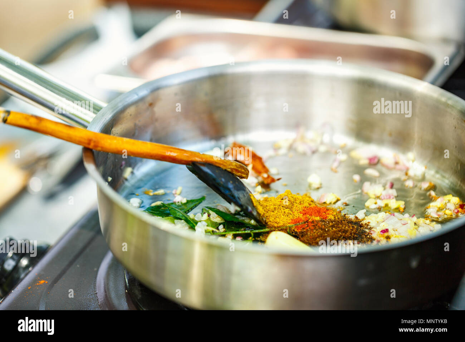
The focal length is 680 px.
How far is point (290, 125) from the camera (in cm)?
54.2
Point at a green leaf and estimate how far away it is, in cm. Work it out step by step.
Position in the image: (179, 207)
Opposite edges: (143, 210), (204, 199)
Span in the image = √((204 − 143)² + (210 − 199)²) = 62 px
Real span ≈ 4.0 cm
Depth = focal length × real span / span in the image = 680 × 4.0 / 62 = 43.9 cm
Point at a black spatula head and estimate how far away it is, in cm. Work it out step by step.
Position in the image: (226, 187)
Opposite edges: (192, 162), (263, 219)
Span in the image = √((263 − 192)² + (219 − 162)²) = 91 px
Real span ≈ 5.5 cm
Depth = focal length × real span / span in the image = 680 × 5.5 / 91 = 41.1 cm
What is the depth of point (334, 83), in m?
0.519
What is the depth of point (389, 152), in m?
0.513
